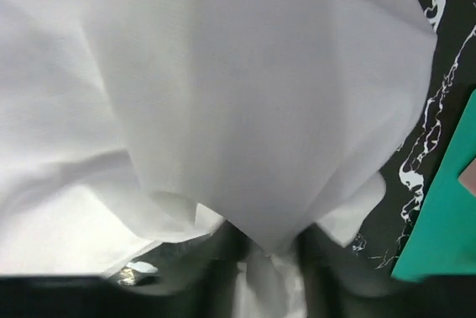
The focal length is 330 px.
**Question:** I want to know the distance between the gripper fingertips and the cloth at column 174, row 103.
**Answer:** 64 mm

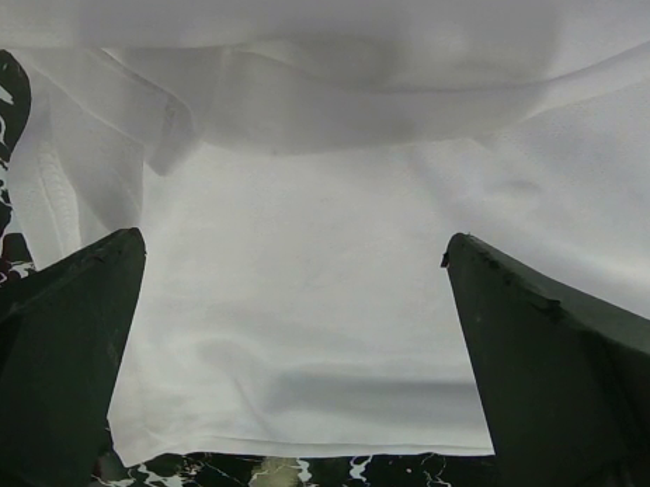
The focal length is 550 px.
**Question:** I want to know the distance between the gripper fingertips and the cloth at column 319, row 52.
**Answer:** 54 mm

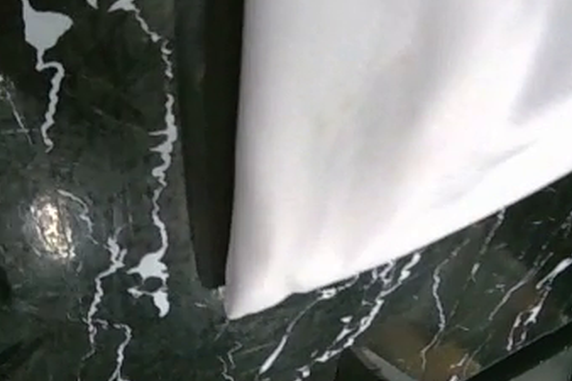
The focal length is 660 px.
**Question:** I want to know the distance between the gripper fingertips and the white cloth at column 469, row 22.
**Answer:** 92 mm

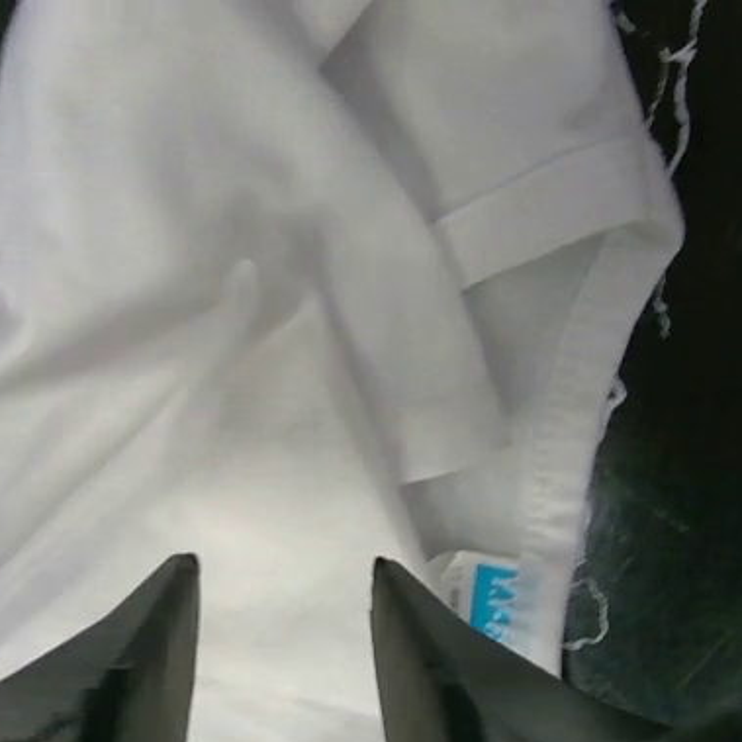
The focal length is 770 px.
**Question:** I want to know the distance between the gripper fingertips and the white cloth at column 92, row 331.
**Answer:** 71 mm

